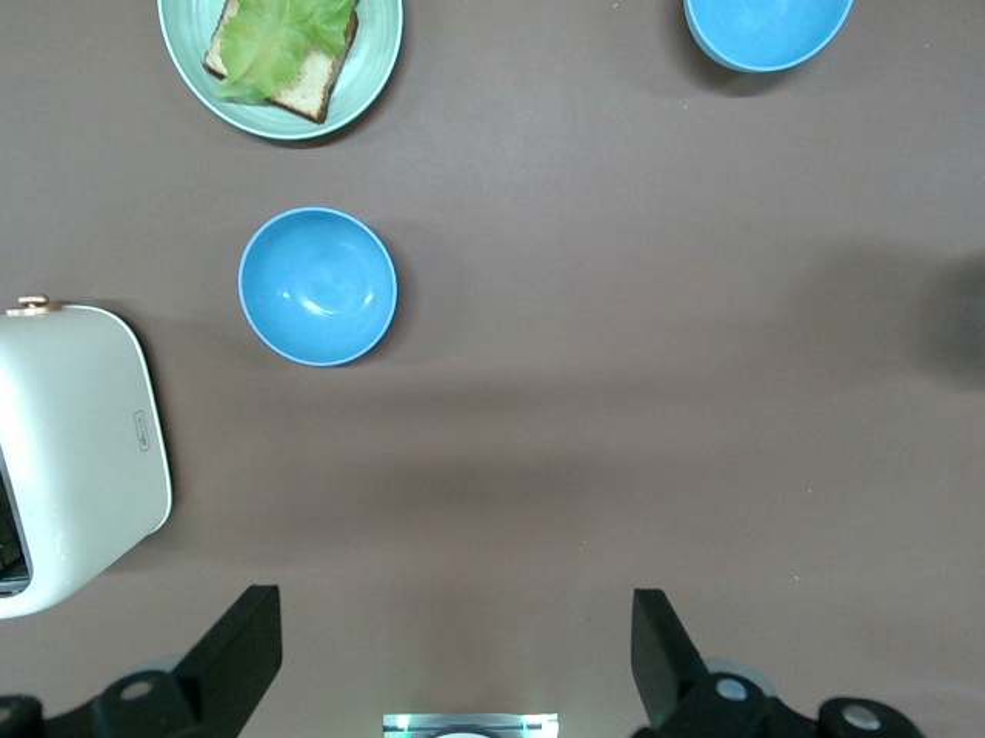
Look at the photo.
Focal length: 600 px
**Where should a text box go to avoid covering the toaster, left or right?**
right

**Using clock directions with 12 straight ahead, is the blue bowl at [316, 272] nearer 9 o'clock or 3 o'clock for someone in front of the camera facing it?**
3 o'clock

